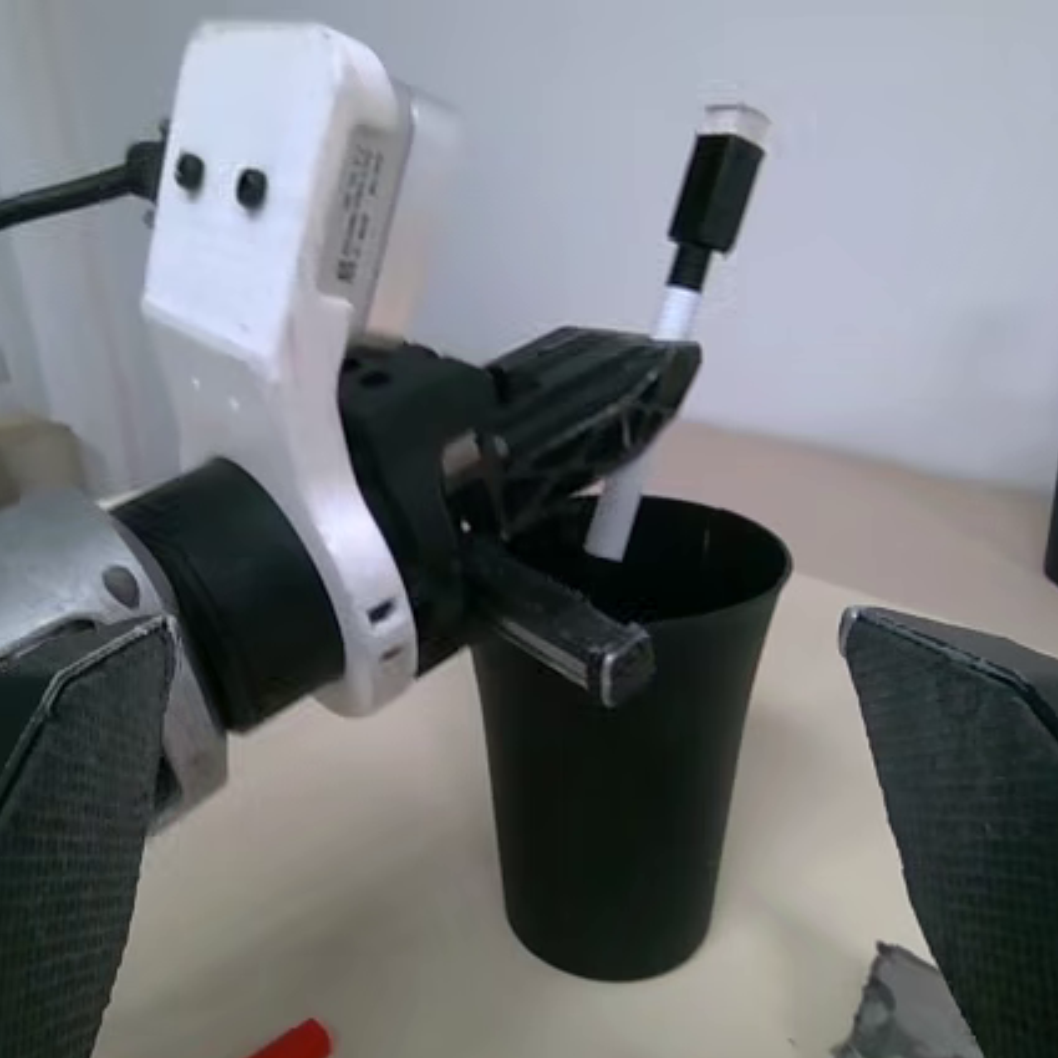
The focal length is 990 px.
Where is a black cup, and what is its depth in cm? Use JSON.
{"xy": [636, 835], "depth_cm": 24.0}
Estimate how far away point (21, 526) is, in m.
0.154
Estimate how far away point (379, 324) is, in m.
0.163
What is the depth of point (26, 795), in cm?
6.7
